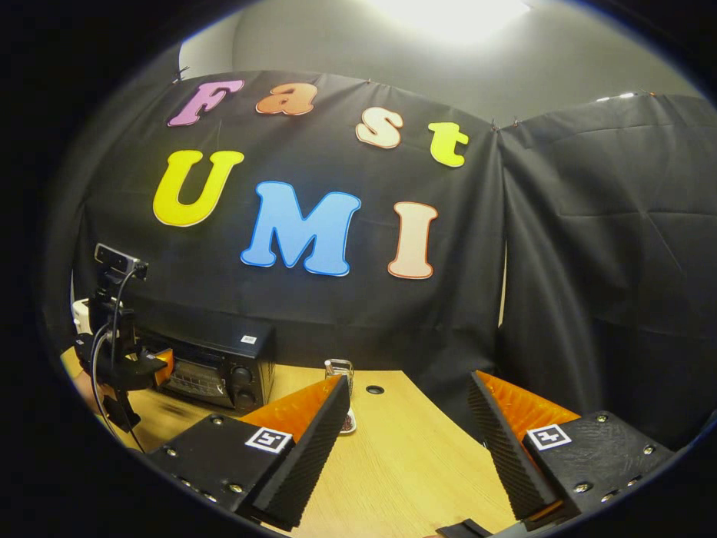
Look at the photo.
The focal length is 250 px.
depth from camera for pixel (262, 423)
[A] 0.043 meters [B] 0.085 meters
B
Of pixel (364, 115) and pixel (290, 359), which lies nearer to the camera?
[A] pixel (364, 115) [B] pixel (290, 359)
B
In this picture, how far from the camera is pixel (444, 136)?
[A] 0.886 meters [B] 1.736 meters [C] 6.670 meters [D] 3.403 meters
A
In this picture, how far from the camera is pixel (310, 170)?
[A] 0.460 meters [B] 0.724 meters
B
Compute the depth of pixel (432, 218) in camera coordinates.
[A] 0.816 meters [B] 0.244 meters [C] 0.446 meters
A
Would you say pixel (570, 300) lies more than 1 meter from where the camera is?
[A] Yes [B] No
B
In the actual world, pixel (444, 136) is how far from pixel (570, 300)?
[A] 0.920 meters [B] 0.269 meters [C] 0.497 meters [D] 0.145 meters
A
